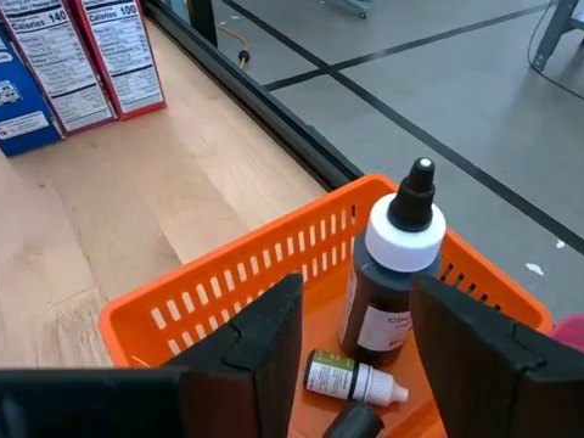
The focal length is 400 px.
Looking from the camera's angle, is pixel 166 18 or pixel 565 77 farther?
pixel 565 77

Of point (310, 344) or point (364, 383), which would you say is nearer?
point (364, 383)

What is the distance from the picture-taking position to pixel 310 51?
2297mm

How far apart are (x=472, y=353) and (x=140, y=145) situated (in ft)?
1.011

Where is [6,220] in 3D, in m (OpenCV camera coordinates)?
(-0.188, 0.001, 0.269)

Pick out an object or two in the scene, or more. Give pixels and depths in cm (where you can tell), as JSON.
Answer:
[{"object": "small white bottle", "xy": [351, 377], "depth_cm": 17.5}, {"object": "orange tray", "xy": [230, 286]}]

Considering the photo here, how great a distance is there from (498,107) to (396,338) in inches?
82.88

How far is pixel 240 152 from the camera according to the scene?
1.041 feet

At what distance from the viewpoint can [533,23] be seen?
2.631m

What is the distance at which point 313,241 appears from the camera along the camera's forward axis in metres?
0.213

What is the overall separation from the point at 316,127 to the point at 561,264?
111.2 cm

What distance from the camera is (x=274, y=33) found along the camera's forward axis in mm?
2472

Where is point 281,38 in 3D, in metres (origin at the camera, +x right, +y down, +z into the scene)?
(-0.060, -1.108, 2.419)

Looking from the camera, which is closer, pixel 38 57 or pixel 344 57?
pixel 38 57

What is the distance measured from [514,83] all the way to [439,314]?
8.032ft

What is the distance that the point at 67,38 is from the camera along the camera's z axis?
283 mm

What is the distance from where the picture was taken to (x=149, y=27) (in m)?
0.475

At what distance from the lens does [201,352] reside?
64 mm
